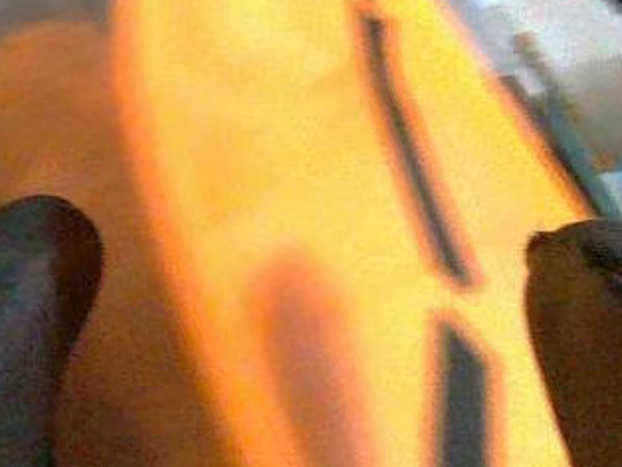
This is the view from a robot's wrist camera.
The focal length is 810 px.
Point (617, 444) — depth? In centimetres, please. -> 8.5 cm
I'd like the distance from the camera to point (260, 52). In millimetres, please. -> 158 mm
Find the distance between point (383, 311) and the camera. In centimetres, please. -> 14.6 cm
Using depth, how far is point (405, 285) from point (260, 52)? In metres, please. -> 0.053 m
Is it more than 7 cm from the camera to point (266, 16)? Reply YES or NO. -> YES
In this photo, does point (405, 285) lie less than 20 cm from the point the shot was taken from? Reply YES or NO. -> YES
